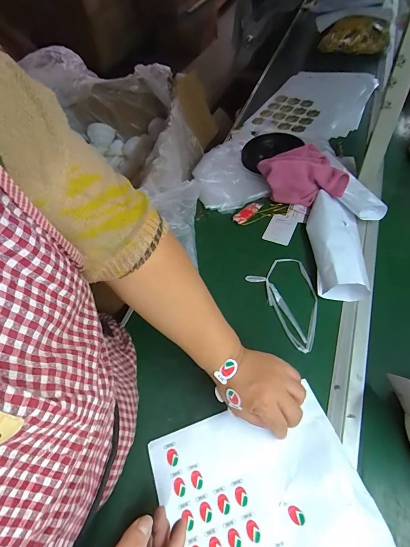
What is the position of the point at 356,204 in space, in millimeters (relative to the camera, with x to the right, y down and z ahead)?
(271, -125, 559)

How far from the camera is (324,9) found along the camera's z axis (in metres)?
1.041

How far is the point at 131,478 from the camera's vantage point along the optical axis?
0.387 m

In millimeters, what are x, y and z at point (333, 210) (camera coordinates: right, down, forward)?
(239, -117, 577)

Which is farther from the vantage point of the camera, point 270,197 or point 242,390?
point 270,197

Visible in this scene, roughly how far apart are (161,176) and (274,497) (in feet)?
1.782

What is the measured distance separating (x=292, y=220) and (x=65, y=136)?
463 millimetres

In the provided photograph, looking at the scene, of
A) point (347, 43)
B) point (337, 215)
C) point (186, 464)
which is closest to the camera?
point (186, 464)

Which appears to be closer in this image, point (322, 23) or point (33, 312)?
point (33, 312)

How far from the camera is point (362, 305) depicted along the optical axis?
471 millimetres

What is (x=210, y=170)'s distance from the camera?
73.2 centimetres

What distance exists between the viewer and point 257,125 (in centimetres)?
80.8

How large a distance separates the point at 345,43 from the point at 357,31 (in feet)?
0.142

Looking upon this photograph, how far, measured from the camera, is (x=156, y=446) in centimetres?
40.6

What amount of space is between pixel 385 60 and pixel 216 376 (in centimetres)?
114.2

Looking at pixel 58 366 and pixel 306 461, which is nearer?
pixel 58 366

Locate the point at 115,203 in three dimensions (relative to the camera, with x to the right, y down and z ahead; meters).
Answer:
(-0.083, -0.064, 0.285)

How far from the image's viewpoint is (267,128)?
77.2 cm

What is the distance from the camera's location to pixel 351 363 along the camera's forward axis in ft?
1.415

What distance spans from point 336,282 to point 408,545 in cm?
30.6

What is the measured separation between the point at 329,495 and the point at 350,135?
0.761m

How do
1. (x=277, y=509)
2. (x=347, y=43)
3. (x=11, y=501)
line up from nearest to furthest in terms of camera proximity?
(x=11, y=501) < (x=277, y=509) < (x=347, y=43)

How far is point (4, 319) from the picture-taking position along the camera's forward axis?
0.613 ft
